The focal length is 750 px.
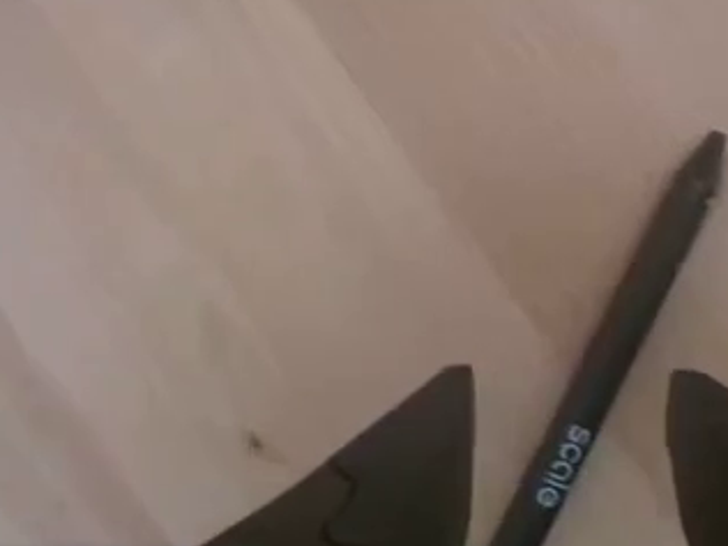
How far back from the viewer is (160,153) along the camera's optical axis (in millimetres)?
174

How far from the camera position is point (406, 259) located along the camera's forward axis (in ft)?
0.532

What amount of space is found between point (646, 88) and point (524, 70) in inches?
1.02

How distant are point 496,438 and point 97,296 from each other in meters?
0.094

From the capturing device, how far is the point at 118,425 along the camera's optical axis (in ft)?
0.590

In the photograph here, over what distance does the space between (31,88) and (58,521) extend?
0.319ft

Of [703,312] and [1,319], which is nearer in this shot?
[703,312]

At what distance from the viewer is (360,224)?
16.4 centimetres

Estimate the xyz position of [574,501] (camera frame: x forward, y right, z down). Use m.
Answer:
(0.156, 0.045, 0.049)

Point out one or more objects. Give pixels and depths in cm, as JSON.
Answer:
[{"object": "black pen", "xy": [604, 369], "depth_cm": 14.9}]

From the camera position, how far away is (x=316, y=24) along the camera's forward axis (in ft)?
0.539

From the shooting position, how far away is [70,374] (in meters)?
0.182

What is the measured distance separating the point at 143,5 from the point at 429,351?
0.319 ft

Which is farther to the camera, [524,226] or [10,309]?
[10,309]

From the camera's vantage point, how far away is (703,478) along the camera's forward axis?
0.287ft

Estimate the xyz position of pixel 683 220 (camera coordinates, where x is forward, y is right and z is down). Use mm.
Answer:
(144, 65, -11)

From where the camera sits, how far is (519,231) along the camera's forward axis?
15.6 centimetres
